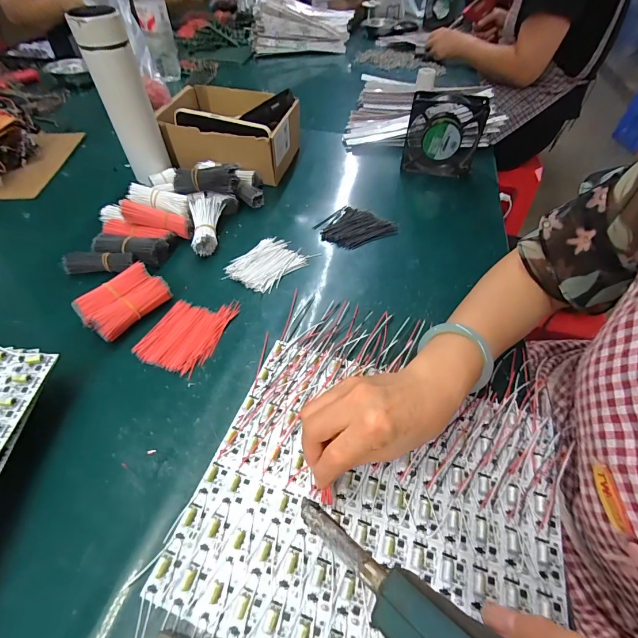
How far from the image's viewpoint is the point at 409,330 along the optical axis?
397mm

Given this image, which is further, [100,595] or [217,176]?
[217,176]

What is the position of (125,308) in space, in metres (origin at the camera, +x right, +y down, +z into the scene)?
(-0.220, -0.011, 0.387)

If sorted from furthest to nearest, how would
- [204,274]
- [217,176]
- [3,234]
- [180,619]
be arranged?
[3,234]
[217,176]
[204,274]
[180,619]

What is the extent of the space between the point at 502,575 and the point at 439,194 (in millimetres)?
562

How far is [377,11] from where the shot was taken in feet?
4.05

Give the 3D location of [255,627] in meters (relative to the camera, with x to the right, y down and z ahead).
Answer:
(-0.044, 0.213, 0.235)

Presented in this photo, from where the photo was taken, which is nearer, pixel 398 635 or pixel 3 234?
pixel 398 635

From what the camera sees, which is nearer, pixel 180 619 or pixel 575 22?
pixel 180 619

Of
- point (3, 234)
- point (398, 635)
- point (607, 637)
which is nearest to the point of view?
point (398, 635)

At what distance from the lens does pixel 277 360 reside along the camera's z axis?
1.219 feet

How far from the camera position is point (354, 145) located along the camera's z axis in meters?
0.66

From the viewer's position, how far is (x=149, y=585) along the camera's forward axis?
0.25 meters

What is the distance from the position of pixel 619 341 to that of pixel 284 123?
541mm

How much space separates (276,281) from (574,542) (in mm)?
410

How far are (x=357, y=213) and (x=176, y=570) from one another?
47.7cm

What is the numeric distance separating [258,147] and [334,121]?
0.936 feet

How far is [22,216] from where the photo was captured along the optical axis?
2.049 ft

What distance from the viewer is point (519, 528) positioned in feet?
0.90

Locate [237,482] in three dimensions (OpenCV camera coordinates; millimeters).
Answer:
(-70, 140, 292)

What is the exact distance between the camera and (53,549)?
264mm

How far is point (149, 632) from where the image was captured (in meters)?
0.23

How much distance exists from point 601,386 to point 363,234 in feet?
1.14
